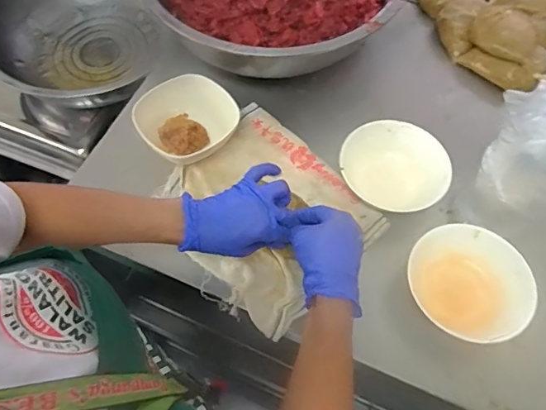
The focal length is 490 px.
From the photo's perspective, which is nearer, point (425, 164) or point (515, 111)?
point (515, 111)

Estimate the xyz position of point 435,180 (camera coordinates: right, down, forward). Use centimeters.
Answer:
(21.4, -3.2, 65.8)

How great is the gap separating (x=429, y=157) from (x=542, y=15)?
35.9cm

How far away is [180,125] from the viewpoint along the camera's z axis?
2.235 feet

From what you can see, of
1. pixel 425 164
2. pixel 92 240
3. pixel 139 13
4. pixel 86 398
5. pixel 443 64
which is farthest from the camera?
pixel 139 13

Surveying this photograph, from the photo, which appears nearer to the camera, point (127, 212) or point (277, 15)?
point (127, 212)

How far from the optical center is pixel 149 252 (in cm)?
61.5

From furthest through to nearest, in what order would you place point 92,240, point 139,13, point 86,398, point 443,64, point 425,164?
point 139,13, point 443,64, point 425,164, point 92,240, point 86,398

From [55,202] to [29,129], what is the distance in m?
0.566

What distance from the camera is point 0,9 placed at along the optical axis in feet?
2.976

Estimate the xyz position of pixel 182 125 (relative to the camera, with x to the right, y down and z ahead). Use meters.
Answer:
(-0.128, -0.113, 0.683)

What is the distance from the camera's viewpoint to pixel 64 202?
0.453 m

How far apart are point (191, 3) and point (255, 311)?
50.9cm

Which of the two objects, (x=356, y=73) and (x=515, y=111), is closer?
(x=515, y=111)

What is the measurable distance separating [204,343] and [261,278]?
1.317ft

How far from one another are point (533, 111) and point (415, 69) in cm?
35.4

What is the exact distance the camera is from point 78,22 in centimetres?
103.1

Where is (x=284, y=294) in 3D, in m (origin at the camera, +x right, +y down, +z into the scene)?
(0.013, 0.108, 0.588)

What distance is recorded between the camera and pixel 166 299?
968 mm

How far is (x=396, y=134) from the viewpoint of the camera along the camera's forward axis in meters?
0.683

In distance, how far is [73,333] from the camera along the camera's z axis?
305 mm

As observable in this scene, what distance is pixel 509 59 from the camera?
2.514ft

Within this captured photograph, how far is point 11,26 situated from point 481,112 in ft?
2.892
